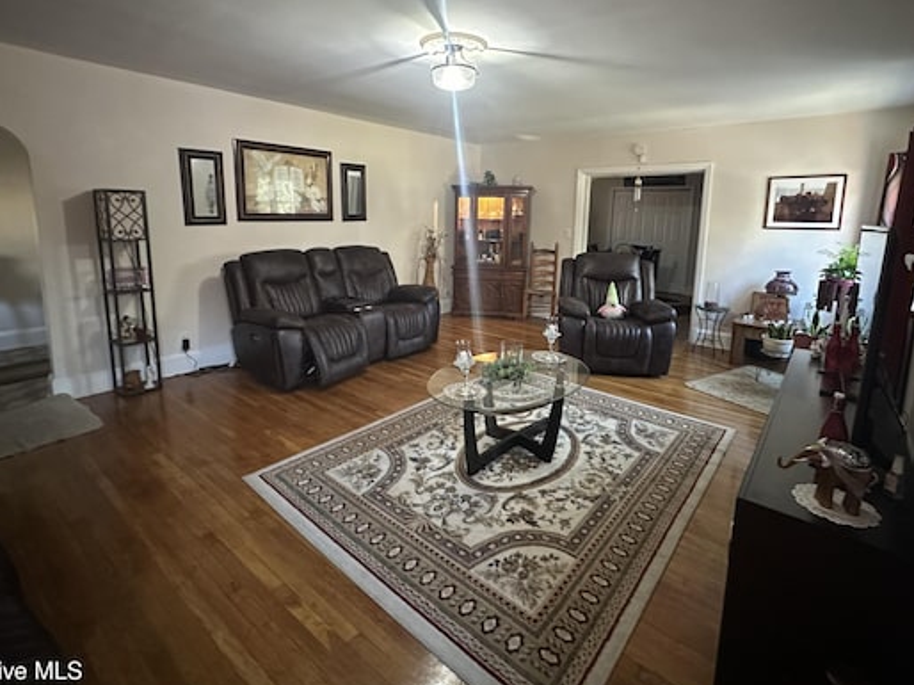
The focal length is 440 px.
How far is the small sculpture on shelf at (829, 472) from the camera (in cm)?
119.7
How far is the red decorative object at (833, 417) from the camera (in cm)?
154.0
